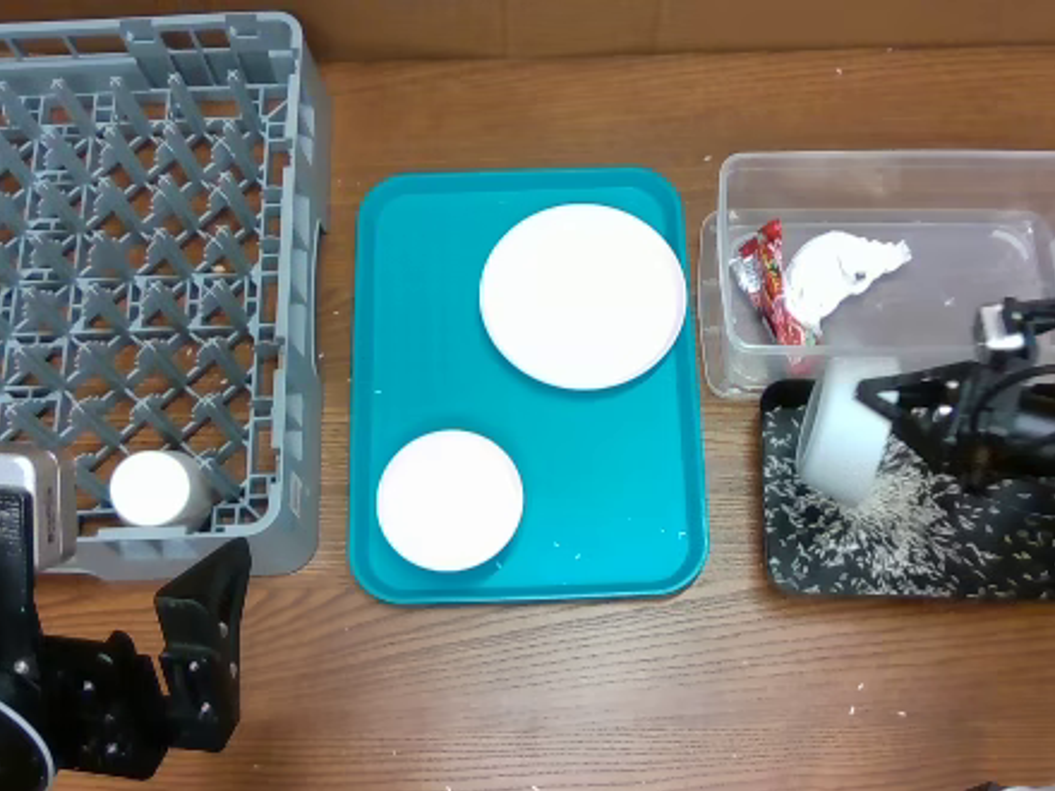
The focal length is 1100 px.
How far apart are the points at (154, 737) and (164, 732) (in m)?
0.007
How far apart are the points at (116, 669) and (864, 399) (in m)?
0.557
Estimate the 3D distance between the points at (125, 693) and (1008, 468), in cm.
58.0
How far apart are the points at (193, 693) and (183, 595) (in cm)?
4.1
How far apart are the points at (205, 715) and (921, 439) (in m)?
0.520
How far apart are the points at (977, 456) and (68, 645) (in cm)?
56.9
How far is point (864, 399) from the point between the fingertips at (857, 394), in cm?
0.9
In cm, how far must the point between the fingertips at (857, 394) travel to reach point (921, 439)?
5.9
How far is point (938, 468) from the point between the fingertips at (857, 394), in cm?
7.6
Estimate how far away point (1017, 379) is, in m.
0.707
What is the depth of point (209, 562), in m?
0.430
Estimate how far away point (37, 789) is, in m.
0.371
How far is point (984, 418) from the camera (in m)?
0.706
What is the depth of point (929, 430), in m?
0.740
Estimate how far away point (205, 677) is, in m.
0.401
